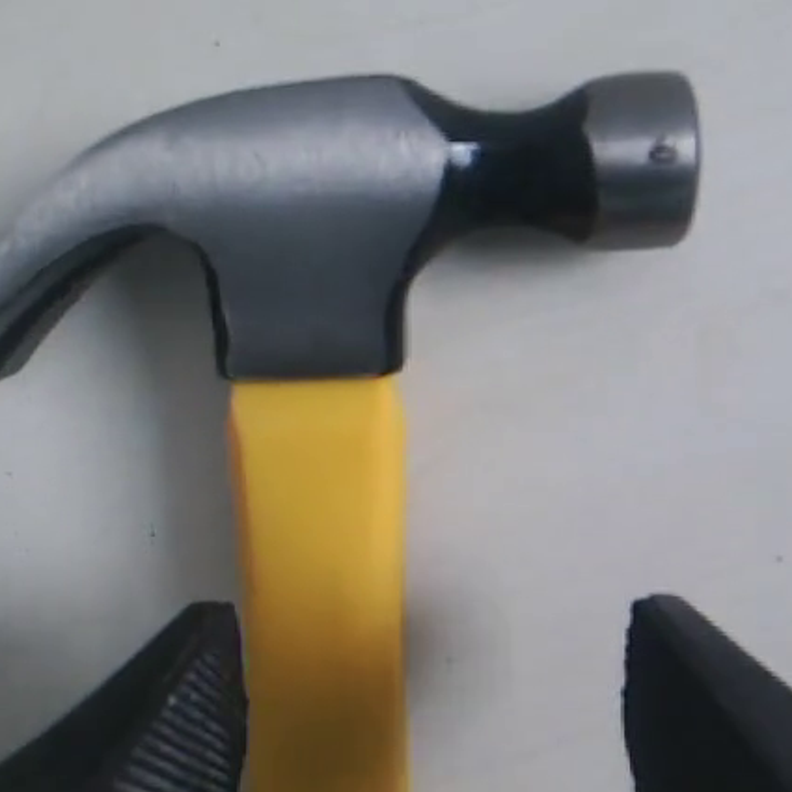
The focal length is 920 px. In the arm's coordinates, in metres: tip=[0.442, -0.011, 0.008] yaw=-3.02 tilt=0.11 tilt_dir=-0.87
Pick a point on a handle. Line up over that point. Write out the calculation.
Handle: at (317, 541)
Going straight down, the gripper lands at: (432, 547)
Gap right in the image ≈ -0.016 m
Gap up in the image ≈ 0.010 m
Image right, in the arm's axes = (cos(yaw), sin(yaw)) = (cos(-3.02), sin(-3.02)) = (-0.993, -0.121)
Image up, in the arm's axes = (-sin(yaw), cos(yaw)) = (0.121, -0.993)
Move = gap right * image right + gap up * image up = -0.016 * (-0.993, -0.121) + 0.010 * (0.121, -0.993) = (0.017, -0.008) m
Goal = tip + move = (0.442, -0.011) + (0.017, -0.008) = (0.459, -0.019) m
Distance to move = sqrt(0.017^2 + (-0.008)^2) = 0.019 m
Lined up to begin with (within 0.02 m)? 0.019 < 0.02, so yes
